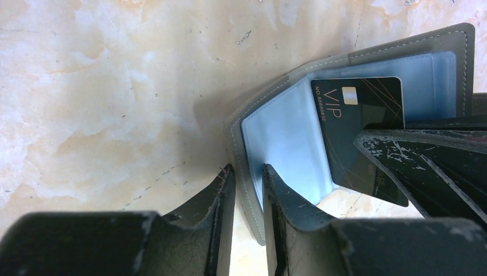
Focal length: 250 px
If I flick the credit card at 359,103 sideways toward whichever left-or-right border of the image is closest, does it go right or left? Return JSON.
Answer:
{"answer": "right"}
Suppose the left side of the image were blacked out. Would the part of the card holder at 452,38 be hidden? Return JSON.
Answer:
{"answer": "no"}
To tow the credit card at 359,103 closer to the centre of the photo, which side of it should the rope be tied to, left or right? Return JSON.
Answer:
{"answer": "left"}
Seen through the back of a slide of this image, which side holds the card holder at 452,38, right or left? Return JSON.
Answer:
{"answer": "left"}
